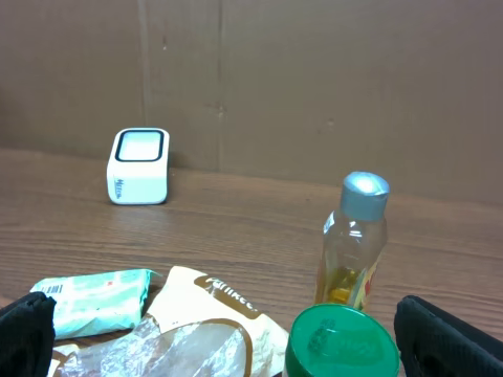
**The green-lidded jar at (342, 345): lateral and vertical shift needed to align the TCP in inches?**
2.6 right, 4.0 down

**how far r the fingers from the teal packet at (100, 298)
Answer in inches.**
10.2

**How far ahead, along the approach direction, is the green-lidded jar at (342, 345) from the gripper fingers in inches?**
3.0

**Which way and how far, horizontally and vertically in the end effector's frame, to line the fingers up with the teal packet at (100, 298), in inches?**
4.8 left, 6.0 down

